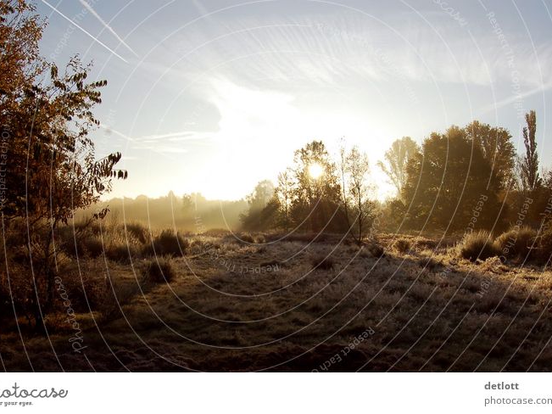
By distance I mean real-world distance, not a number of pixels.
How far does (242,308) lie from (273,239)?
23480 millimetres

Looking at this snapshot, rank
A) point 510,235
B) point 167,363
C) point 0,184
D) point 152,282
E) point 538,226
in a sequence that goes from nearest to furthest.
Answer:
point 167,363
point 0,184
point 152,282
point 510,235
point 538,226

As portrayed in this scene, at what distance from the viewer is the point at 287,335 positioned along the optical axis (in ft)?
33.1

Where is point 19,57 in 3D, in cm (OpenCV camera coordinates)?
(-722, -420, 1247)

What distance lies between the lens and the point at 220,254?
946 inches

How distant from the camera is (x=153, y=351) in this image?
8227 mm

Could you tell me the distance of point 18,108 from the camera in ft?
37.6

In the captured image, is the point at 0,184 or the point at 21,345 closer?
the point at 21,345

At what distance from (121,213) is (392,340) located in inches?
862

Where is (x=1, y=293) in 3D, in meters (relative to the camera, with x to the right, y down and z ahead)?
(-6.16, 1.95, 9.95)

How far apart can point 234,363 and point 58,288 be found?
5725 millimetres

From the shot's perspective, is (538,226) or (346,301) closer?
(346,301)

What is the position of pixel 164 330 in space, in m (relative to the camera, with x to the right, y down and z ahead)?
(-2.55, 2.81, 10.15)

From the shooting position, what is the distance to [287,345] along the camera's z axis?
845 cm

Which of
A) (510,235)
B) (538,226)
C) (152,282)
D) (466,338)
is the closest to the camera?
(466,338)

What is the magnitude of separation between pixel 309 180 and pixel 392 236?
835 centimetres

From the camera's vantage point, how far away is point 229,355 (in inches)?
317

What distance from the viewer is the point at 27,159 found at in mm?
9659

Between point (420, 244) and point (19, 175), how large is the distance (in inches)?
1026

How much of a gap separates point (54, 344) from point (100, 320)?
210 centimetres

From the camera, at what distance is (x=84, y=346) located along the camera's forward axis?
27.3 feet

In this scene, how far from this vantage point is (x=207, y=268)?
19.6 meters

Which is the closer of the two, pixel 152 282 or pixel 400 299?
pixel 400 299
